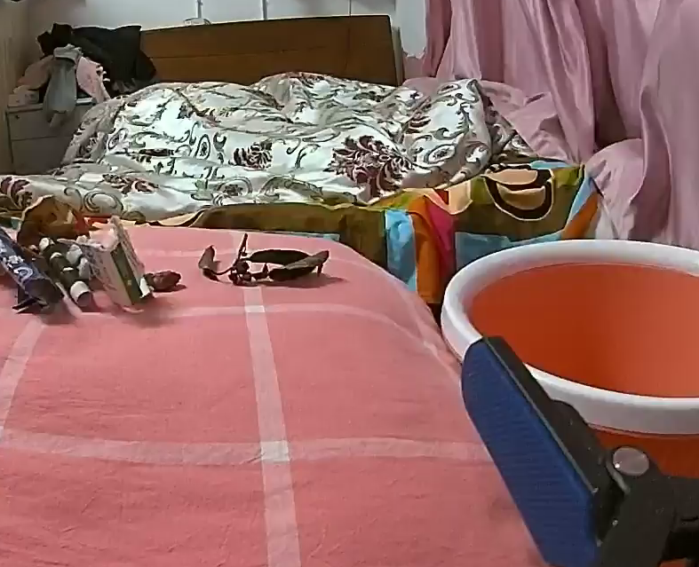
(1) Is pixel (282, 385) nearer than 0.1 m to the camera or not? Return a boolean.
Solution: false
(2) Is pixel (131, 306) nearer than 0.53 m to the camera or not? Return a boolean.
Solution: true
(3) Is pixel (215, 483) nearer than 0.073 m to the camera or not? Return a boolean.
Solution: false
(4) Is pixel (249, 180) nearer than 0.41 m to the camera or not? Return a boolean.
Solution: false
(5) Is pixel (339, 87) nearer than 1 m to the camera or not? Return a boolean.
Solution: false
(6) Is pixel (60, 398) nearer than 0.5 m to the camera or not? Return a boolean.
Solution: true
